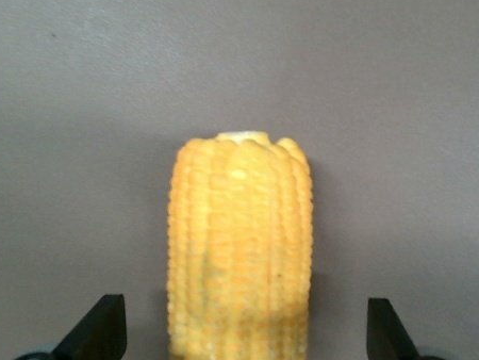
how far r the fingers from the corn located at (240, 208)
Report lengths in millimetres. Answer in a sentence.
The straight-line distance between the gripper tips and the corn located at (240, 208) is 55 millimetres.
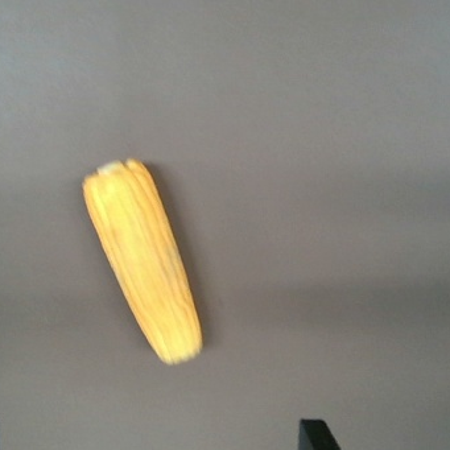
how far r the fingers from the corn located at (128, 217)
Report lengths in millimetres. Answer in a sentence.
The straight-line distance between the gripper tips and the corn located at (128, 217) is 206 millimetres.
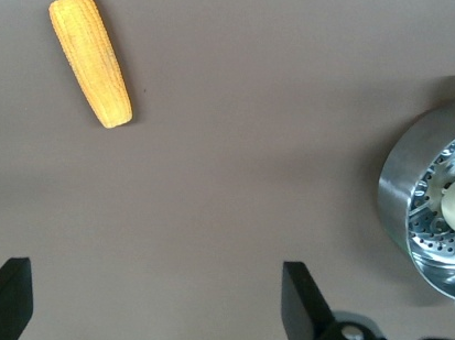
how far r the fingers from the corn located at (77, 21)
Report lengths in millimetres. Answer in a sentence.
The straight-line distance between the gripper tips and the corn located at (77, 21) is 345 millimetres.
